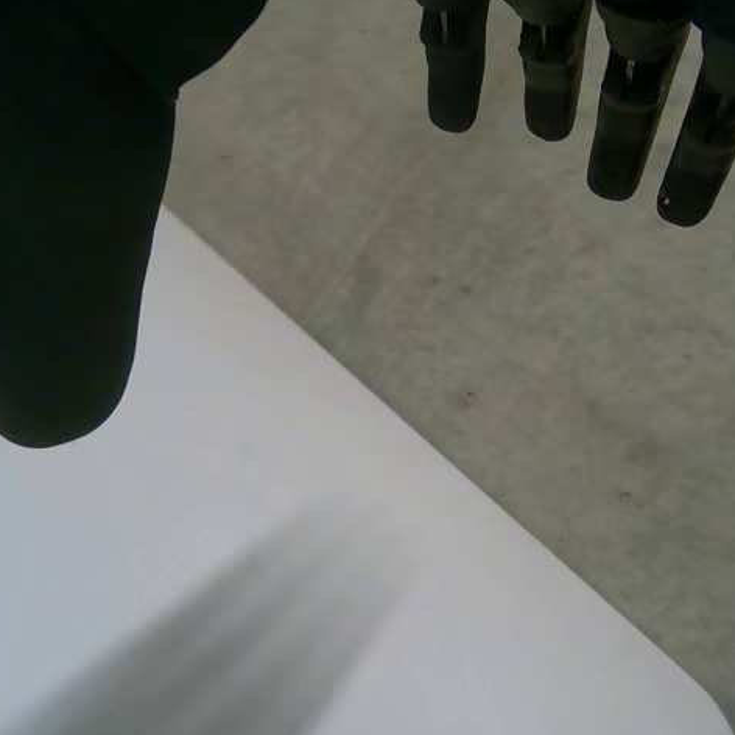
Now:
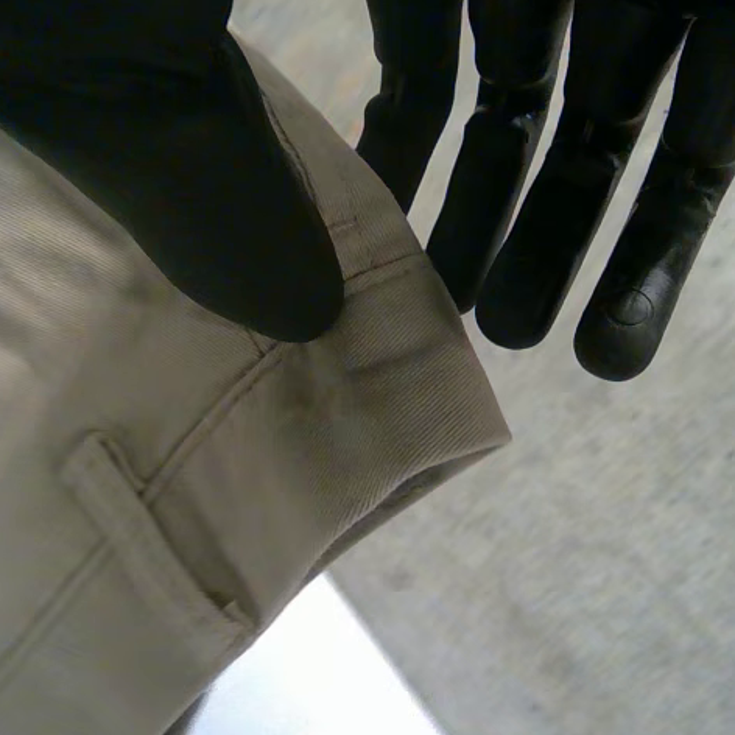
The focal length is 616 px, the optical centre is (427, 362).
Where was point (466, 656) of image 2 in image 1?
[547, 459]
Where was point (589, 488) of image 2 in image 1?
[657, 265]
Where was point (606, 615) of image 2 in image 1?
[689, 393]
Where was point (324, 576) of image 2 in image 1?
[387, 409]
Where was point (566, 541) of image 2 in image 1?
[638, 325]
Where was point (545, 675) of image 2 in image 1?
[631, 462]
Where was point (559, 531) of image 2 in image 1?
[630, 317]
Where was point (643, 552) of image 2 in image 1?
[723, 320]
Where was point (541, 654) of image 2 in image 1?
[624, 443]
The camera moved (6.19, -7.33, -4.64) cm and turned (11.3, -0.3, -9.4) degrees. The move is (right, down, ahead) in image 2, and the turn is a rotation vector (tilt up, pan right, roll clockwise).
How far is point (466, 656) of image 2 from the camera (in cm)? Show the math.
Match in image 1: (547, 459)
Lens distortion: small
Corrected for the turn = (547, 459) rotated by (-11.3, 0.3, 9.4) degrees = (528, 609)
Parallax in x = 528 - 466 = 62 px
Pixels from centre = 528 - 427 = 101 px
Depth = (focal length × move right - pixels from centre × move ahead) / parallax = (616 × 6.19 - 101 × (-4.64)) / 62 = (3813.04 - (-468.64)) / 62 = 4281.68 / 62 = 69.1 cm
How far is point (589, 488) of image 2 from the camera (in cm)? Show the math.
Match in image 1: (657, 265)
Lens distortion: small
Corrected for the turn = (657, 265) rotated by (-11.3, 0.3, 9.4) degrees = (662, 426)
Parallax in x = 662 - 589 = 73 px
Pixels from centre = 662 - 427 = 235 px
Depth = (focal length × move right - pixels from centre × move ahead) / parallax = (616 × 6.19 - 235 × (-4.64)) / 73 = (3813.04 - (-1090.4)) / 73 = 4903.44 / 73 = 67.2 cm
